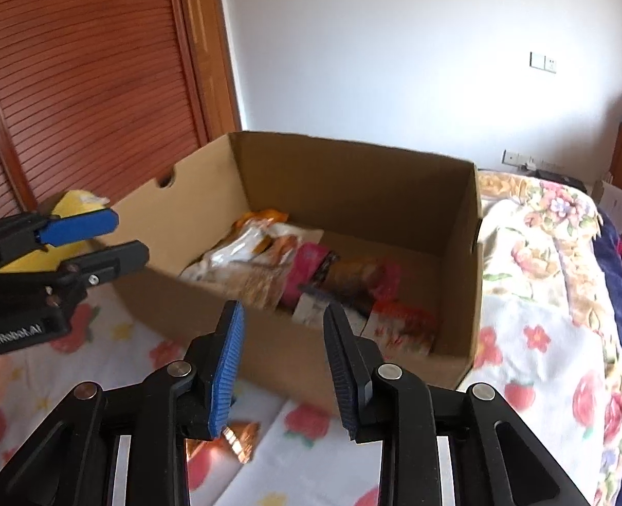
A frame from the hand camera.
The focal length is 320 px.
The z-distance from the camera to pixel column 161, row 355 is 27.0 cm.
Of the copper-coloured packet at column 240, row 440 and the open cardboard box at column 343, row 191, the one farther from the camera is the open cardboard box.
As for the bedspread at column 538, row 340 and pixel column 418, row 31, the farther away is pixel column 418, row 31.
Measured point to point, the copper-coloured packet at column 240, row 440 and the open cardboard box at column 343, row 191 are 28.1 cm apart.
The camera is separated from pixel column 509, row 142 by 149.1 cm.
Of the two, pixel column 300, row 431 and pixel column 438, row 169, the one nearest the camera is pixel column 300, row 431.
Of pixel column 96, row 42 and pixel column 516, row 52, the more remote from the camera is pixel column 516, row 52.
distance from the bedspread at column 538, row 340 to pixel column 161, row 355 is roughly 37.4 cm
